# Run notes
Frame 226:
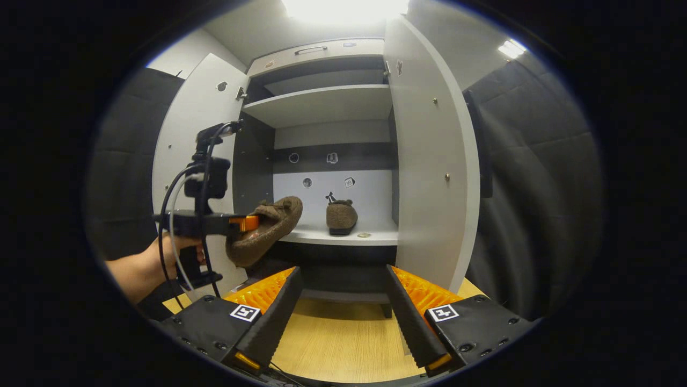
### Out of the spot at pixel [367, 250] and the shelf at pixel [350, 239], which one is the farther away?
the spot at pixel [367, 250]

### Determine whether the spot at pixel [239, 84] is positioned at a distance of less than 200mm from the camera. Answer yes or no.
no

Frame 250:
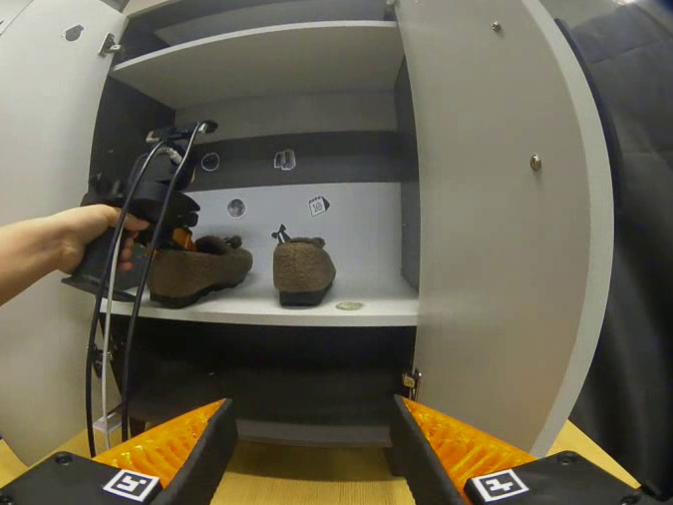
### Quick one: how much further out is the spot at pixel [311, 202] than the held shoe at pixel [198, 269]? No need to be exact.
around 240mm

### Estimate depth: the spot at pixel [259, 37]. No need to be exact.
around 377mm

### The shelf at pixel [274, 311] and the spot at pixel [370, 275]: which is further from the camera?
the spot at pixel [370, 275]

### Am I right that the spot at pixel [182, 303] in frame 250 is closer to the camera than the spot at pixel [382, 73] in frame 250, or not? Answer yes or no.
yes

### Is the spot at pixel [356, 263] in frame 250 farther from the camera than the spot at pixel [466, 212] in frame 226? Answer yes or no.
yes

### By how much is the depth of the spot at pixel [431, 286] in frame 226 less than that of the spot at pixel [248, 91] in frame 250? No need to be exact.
486mm

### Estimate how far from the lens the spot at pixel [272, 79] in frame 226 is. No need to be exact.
around 459mm

